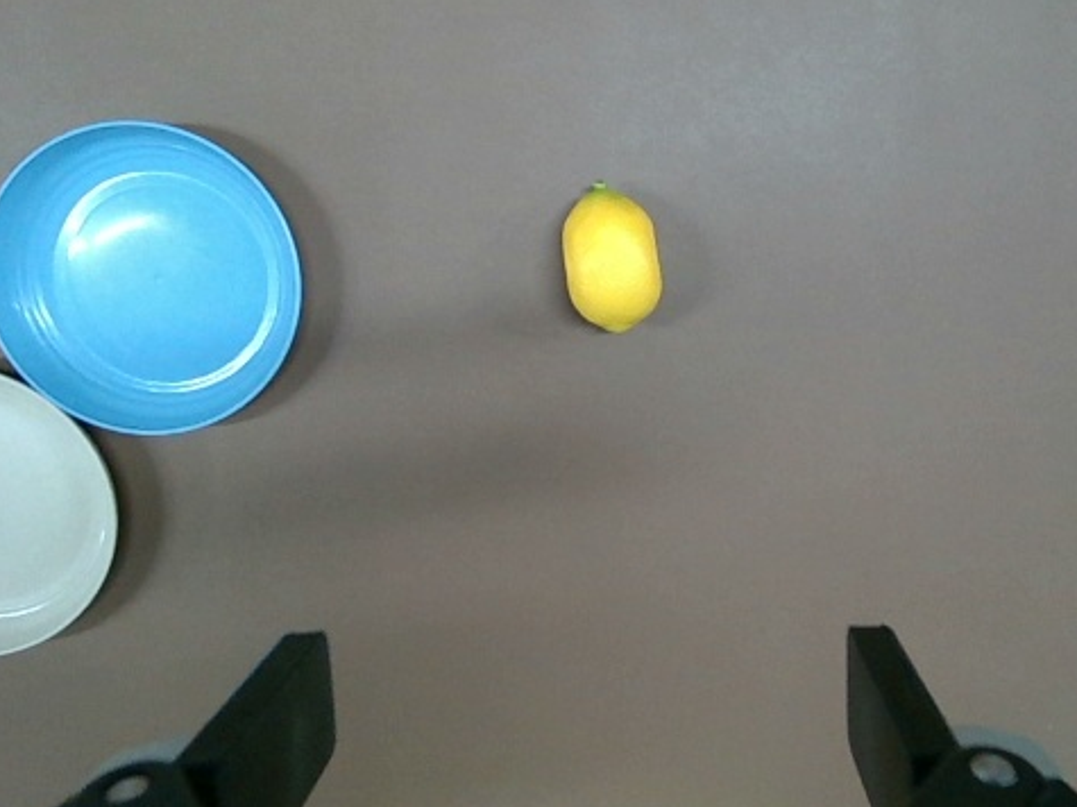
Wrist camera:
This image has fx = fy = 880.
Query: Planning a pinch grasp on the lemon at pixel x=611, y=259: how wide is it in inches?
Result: Close to 2.3 inches.
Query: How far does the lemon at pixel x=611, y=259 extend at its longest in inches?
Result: Around 3.7 inches, longest side.
